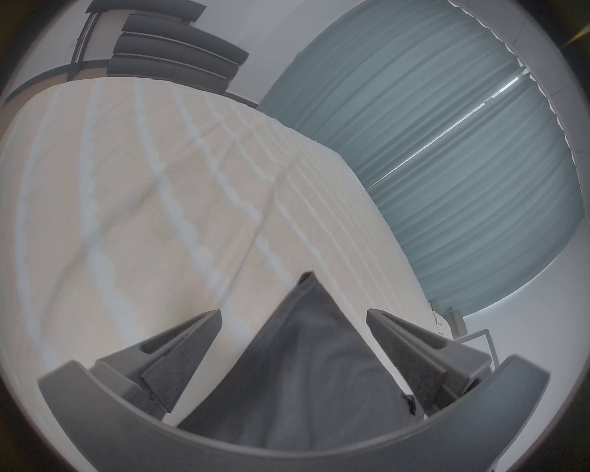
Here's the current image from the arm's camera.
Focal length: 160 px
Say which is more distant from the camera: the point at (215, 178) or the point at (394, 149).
The point at (394, 149).
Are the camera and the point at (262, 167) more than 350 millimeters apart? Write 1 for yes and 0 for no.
0
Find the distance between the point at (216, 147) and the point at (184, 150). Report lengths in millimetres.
56 millimeters.
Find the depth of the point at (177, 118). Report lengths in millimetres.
177 millimeters.
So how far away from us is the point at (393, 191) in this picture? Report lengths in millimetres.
1225 millimeters.
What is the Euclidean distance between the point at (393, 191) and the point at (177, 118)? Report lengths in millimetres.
1492 millimeters.
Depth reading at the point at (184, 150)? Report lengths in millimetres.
164 millimeters.
